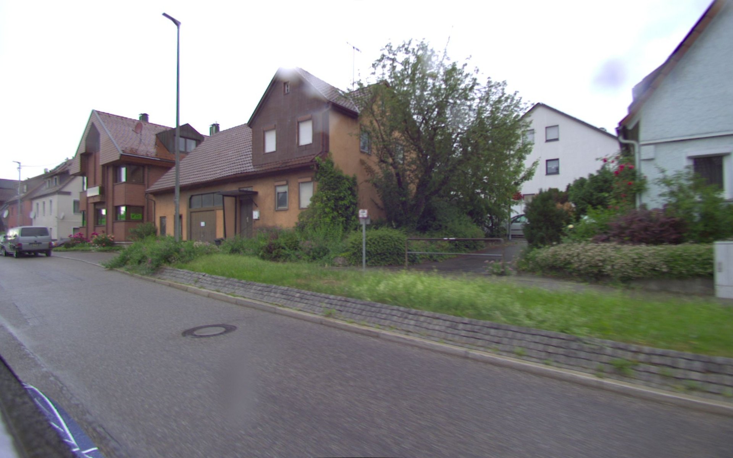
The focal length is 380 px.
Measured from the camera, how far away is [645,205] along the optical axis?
9.26m

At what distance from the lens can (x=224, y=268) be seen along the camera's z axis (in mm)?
10237

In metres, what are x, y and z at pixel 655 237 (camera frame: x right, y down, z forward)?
(6.08, 0.20, 7.86)

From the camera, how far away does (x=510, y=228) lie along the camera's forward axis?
2403cm

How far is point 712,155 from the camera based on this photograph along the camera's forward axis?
8643 mm

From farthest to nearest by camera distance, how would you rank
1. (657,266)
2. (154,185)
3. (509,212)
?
(154,185), (509,212), (657,266)

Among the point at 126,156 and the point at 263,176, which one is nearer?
the point at 263,176

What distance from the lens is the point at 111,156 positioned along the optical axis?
2804 centimetres

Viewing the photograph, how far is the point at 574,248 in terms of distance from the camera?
9.32m

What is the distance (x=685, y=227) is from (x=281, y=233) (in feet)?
42.7

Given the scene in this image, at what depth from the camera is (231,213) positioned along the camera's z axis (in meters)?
19.6

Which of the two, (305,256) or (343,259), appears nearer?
(343,259)

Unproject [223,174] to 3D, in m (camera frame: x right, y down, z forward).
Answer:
(-7.15, -2.67, 19.90)

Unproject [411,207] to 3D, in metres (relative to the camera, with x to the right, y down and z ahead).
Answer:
(2.25, -0.89, 16.91)

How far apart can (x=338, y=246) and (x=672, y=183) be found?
959 centimetres

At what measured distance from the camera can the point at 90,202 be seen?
30.8m

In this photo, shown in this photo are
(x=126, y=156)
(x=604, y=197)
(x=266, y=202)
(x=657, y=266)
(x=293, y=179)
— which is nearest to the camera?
(x=657, y=266)

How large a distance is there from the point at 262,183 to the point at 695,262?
52.3 feet

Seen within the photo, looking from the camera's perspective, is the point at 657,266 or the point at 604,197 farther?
the point at 604,197

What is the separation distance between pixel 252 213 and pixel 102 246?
1663cm

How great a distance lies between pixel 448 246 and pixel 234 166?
1218 centimetres

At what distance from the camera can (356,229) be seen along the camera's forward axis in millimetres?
16639

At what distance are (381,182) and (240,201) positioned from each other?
785cm
